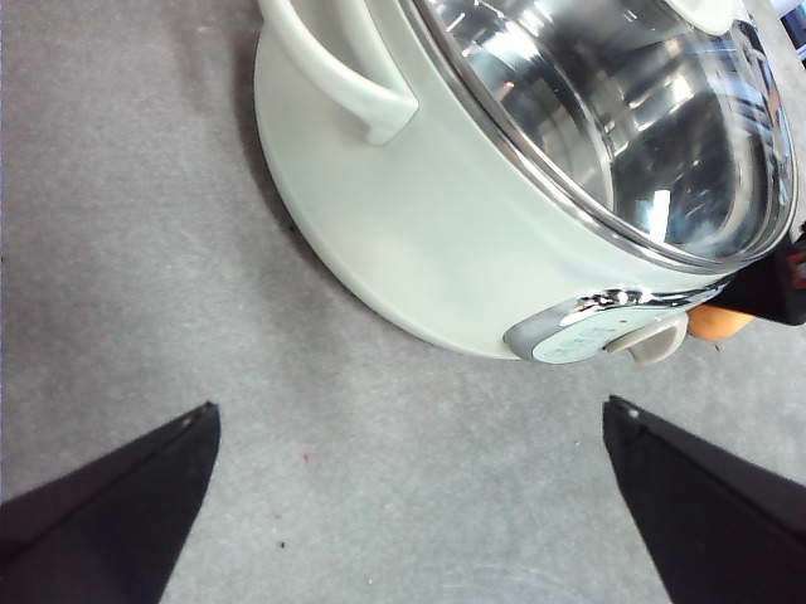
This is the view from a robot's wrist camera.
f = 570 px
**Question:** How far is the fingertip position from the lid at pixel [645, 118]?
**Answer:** 0.275m

